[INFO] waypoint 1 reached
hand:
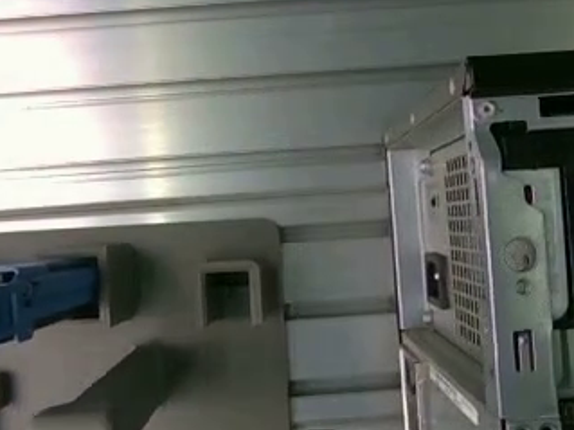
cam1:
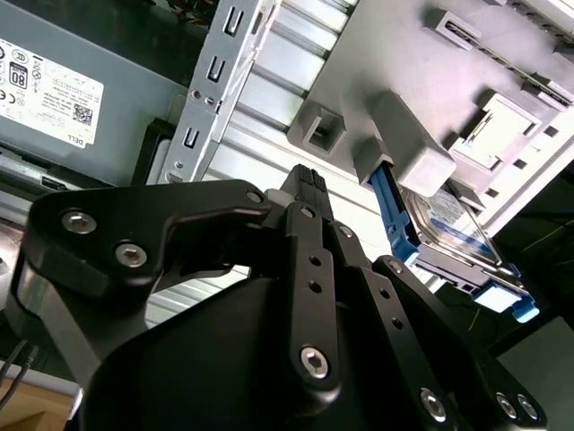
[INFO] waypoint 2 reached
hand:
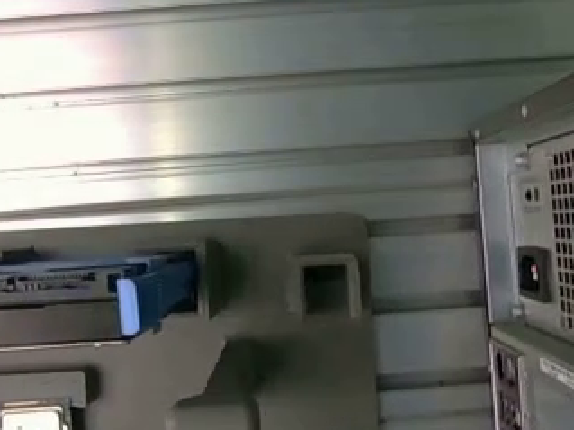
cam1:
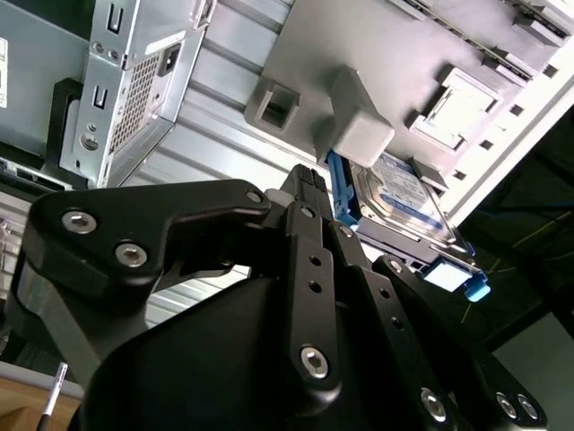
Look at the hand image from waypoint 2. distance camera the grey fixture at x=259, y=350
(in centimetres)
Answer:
36.4
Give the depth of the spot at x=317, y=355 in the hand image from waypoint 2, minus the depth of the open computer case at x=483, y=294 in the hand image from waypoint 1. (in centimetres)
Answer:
15.9
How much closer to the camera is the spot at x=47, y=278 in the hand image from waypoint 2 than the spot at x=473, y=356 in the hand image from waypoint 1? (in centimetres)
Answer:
6.1
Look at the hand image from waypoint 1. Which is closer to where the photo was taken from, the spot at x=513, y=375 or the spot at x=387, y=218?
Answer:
spot at x=513, y=375
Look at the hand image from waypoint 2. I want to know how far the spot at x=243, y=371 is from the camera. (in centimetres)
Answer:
31.7
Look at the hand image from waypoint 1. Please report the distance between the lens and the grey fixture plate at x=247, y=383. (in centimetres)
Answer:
36.5
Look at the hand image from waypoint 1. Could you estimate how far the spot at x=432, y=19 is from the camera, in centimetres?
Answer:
37.2
